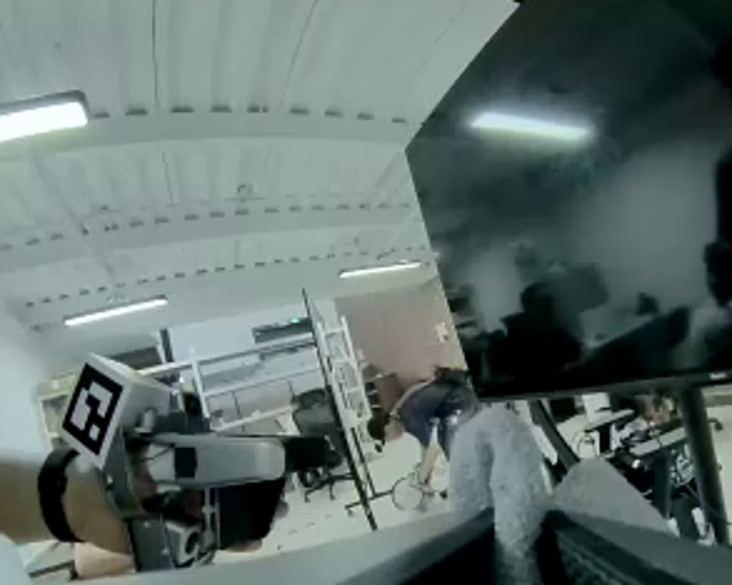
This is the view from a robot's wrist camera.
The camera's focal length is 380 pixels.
est. distance the cloth at (505, 521) to the point at (398, 186) ... 402 cm
the point at (693, 486) or the cloth at (505, 521) farther away ... the point at (693, 486)
the point at (343, 161) → the point at (708, 236) length ... 323 cm
the point at (600, 41) distance from the point at (528, 51) ... 16 cm
